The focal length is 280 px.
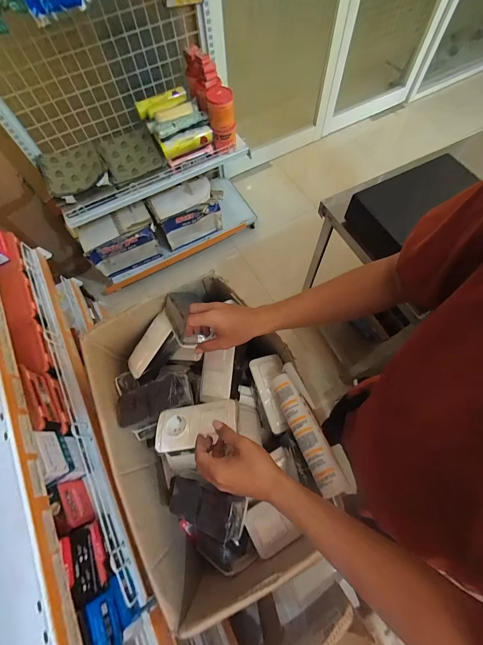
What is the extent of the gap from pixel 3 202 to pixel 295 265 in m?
1.774

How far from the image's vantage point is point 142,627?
19.17 inches

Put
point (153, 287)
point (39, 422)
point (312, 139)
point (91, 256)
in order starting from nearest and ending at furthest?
1. point (39, 422)
2. point (91, 256)
3. point (153, 287)
4. point (312, 139)

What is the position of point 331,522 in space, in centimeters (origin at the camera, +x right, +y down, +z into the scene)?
(10.4, 23.0, 32.7)

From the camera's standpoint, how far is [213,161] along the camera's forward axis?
1.417 metres

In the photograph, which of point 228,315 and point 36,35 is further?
point 36,35

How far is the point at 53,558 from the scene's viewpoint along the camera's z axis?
0.371m

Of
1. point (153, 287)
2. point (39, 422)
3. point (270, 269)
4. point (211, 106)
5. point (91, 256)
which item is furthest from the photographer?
point (270, 269)

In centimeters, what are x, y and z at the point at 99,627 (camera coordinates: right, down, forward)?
(-20.1, 43.1, 40.1)

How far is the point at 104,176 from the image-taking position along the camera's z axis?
119.5 cm

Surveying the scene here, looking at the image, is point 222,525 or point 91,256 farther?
point 91,256

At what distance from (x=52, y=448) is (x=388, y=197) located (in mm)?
996

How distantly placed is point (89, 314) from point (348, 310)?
0.890 meters

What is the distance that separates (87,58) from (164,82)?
330 mm

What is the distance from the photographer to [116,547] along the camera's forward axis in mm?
527

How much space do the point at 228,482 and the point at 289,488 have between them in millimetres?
81

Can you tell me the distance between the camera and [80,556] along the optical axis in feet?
1.460

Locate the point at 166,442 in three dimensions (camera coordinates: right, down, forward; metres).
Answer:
(-0.135, 0.213, 0.507)

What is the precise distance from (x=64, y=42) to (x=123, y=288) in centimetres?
109.6

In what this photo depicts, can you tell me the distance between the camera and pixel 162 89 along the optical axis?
138.0 cm

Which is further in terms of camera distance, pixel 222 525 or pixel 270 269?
pixel 270 269

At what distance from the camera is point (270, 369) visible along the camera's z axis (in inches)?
22.87

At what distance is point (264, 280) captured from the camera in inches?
86.97
